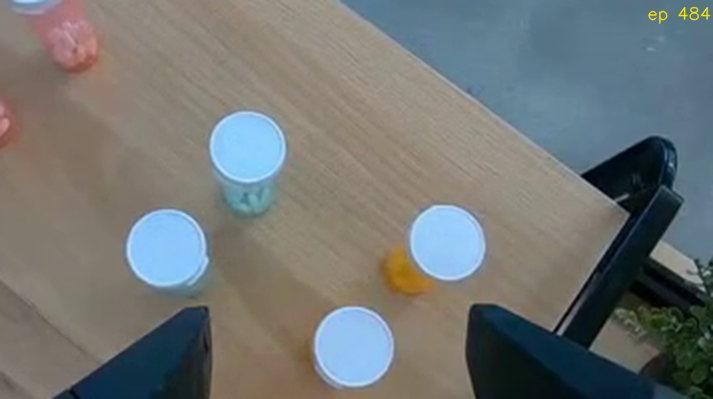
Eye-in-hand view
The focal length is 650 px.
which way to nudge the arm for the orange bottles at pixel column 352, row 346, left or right Right for the orange bottles at pixel column 352, row 346.
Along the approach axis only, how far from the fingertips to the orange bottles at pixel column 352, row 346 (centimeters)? That'd be 8.9 centimeters.
